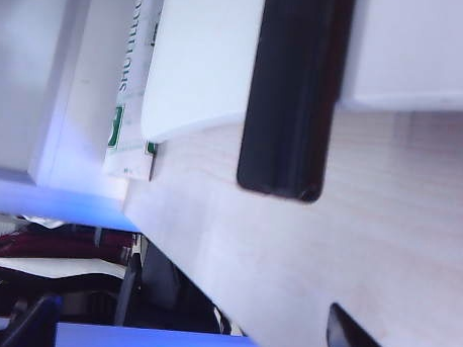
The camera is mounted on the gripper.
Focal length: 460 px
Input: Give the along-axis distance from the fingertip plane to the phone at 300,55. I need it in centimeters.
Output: 14.8
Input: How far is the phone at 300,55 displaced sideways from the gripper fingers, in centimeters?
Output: right: 5.7
